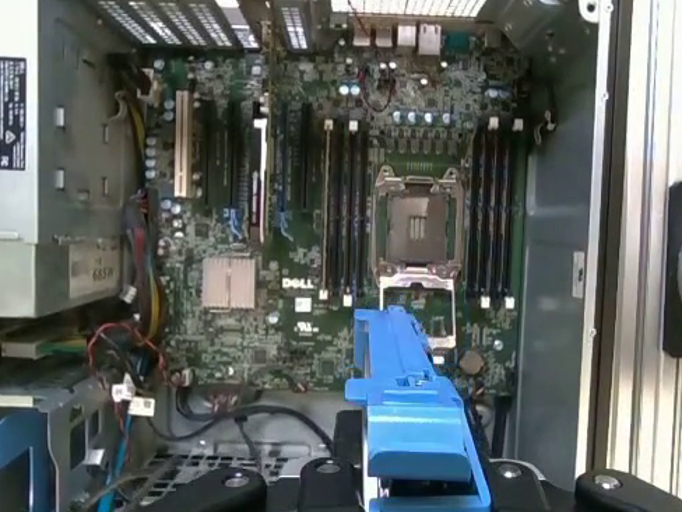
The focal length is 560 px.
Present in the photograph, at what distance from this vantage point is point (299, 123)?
1.533 feet

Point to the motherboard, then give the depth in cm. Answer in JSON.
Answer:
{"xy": [369, 200], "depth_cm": 46.9}

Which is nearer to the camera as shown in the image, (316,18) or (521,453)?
(316,18)

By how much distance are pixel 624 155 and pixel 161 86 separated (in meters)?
0.356

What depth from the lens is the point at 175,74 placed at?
46.7 cm

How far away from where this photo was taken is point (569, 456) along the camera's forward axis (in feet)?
1.129

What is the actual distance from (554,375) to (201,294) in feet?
0.940

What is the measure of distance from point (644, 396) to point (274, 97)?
16.93 inches

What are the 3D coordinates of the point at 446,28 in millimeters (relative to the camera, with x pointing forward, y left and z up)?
(444, -85, 183)

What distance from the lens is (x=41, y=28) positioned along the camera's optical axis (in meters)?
0.323

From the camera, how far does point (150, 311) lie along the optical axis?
41.5 centimetres

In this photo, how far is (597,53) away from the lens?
1.076 feet

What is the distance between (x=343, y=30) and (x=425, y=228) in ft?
0.575

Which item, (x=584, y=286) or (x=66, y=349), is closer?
(x=584, y=286)

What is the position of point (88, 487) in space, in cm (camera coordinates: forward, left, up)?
(38.9, 17.8, -16.3)

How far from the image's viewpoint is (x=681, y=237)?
19.46 inches

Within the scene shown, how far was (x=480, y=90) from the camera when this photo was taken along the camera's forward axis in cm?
46.6

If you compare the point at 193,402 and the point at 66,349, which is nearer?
the point at 66,349
